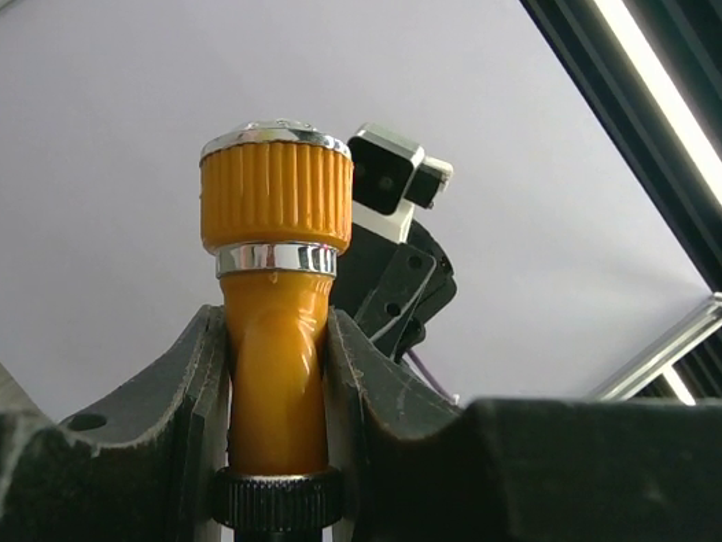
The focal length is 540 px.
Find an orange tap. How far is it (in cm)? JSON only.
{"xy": [276, 177], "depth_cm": 12.3}
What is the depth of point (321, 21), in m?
0.78
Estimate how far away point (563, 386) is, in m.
0.84
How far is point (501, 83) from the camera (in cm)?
81.5
